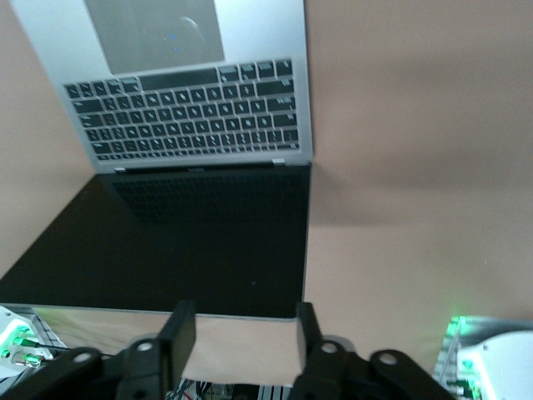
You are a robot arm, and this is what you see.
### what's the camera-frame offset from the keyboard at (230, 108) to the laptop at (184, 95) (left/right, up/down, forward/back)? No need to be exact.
Left by 52 millimeters; up by 15 millimeters; back by 1 millimeter.

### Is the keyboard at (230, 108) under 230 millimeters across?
Yes.

